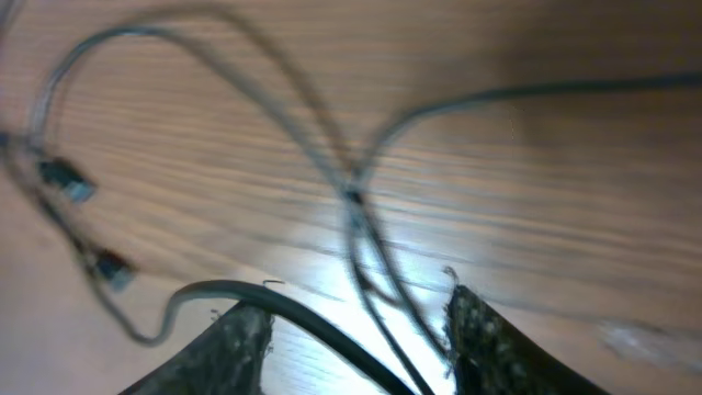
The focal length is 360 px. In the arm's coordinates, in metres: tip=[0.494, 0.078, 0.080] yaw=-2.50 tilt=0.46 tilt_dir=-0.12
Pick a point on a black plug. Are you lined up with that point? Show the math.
Black plug: at (59, 173)
Where the gripper would land: (408, 247)
Gap right in the image ≈ -0.263 m
Gap up in the image ≈ 0.030 m
Image right, in the arm's axes = (cos(yaw), sin(yaw)) = (cos(-2.50), sin(-2.50)) = (-0.801, -0.598)
Image up, in the arm's axes = (-sin(yaw), cos(yaw)) = (0.598, -0.801)
Move = gap right × image right + gap up × image up = -0.263 × (-0.801, -0.598) + 0.030 × (0.598, -0.801) = (0.229, 0.133) m
New position = tip + move = (0.494, 0.078) + (0.229, 0.133) = (0.723, 0.211) m
Distance to move = √(0.229² + 0.133²) = 0.265 m
Lined up (within 0.02 m)? 0.265 ≥ 0.02, so no
